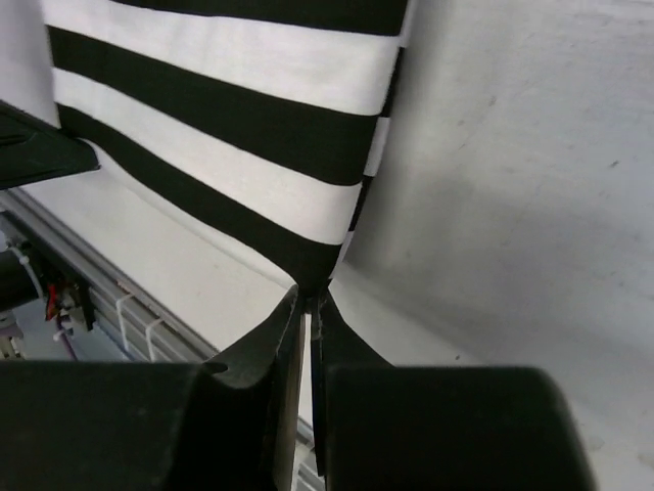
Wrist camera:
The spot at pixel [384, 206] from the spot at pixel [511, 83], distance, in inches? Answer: 2.2 inches
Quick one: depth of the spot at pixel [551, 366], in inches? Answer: 5.1 inches
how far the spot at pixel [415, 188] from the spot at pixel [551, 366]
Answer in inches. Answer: 2.9 inches
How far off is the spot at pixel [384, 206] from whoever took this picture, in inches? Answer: 5.7 inches
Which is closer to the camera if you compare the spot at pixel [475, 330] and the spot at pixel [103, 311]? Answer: The spot at pixel [475, 330]
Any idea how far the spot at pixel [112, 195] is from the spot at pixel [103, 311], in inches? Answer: 6.7 inches
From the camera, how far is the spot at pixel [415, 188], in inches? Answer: 5.3 inches
